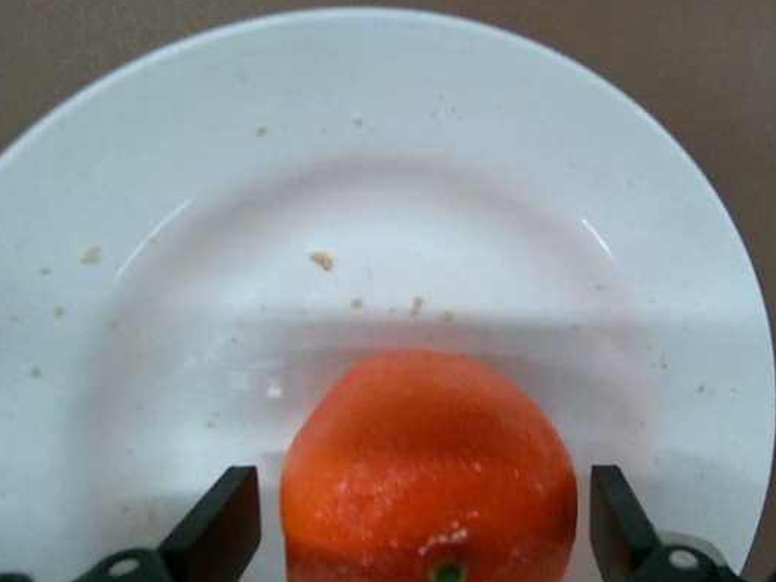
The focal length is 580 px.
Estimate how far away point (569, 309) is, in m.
0.176
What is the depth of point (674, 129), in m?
0.186
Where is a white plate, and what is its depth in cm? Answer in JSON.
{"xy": [168, 330], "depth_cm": 15.6}
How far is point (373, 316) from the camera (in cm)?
17.0
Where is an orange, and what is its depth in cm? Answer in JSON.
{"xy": [429, 489], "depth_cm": 12.0}
